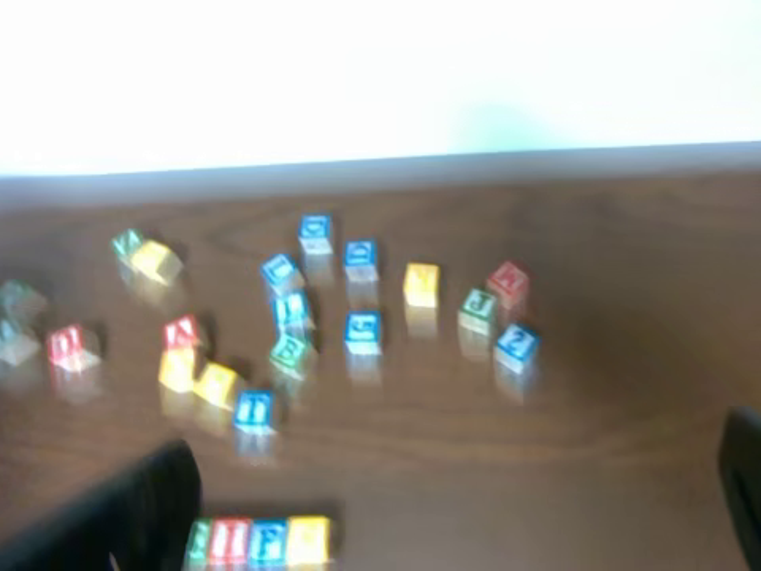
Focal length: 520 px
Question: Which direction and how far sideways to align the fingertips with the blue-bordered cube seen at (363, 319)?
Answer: Around 0.074 m to the left.

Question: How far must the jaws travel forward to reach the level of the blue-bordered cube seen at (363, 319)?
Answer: 0.346 m ahead.

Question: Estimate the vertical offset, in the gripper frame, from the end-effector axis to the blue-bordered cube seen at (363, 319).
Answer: Move 0.157 m down.

